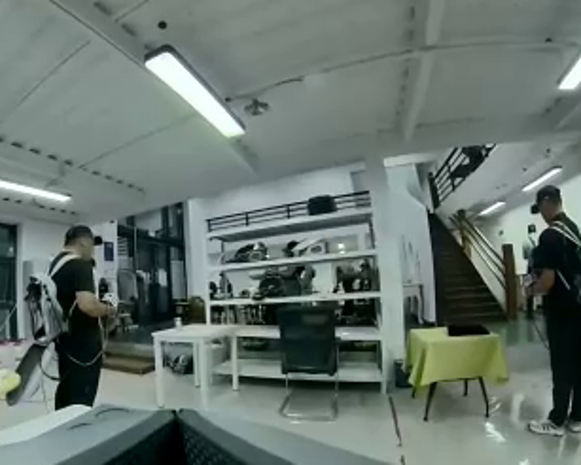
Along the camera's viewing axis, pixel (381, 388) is 2877 millimeters out.
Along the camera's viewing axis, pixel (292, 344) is 2447 millimeters out.
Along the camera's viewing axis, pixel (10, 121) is 1812 millimeters out.
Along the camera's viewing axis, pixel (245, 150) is 3635 millimeters out.
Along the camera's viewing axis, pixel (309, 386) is 3078 millimeters out.
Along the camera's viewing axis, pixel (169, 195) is 4359 millimeters out.
